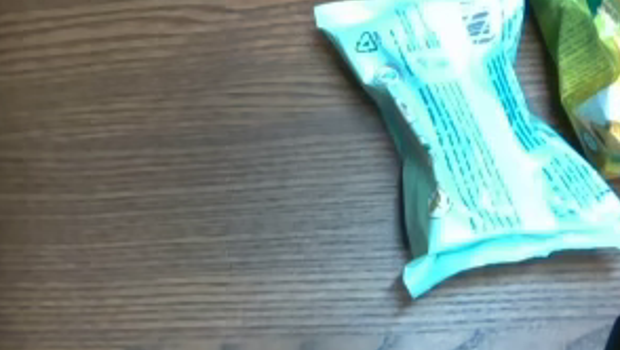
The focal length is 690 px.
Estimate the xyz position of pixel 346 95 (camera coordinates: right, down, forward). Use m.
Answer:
(0.015, -0.035, 0.300)

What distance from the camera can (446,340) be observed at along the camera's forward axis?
0.27 m

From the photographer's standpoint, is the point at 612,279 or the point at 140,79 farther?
the point at 140,79

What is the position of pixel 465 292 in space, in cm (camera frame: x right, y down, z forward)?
(5.7, 4.4, 27.3)

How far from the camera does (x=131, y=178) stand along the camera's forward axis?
0.29m

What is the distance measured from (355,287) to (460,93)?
0.278ft

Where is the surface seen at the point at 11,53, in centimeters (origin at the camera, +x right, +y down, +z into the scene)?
(-14.5, -5.8, 31.4)

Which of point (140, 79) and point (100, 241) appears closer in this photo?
point (100, 241)

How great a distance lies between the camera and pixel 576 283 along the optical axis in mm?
273

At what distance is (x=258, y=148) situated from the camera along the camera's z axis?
0.965 feet

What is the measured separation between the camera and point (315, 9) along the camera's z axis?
296 mm

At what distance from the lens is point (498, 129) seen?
25.8cm

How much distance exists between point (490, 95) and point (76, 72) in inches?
7.20

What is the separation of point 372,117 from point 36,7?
0.17m

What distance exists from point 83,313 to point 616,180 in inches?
8.60

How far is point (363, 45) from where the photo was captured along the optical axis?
278 mm

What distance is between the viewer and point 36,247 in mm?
285

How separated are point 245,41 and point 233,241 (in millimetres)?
93

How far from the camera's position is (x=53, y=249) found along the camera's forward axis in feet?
0.93

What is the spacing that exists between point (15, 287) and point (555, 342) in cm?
21.2

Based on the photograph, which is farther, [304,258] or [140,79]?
[140,79]
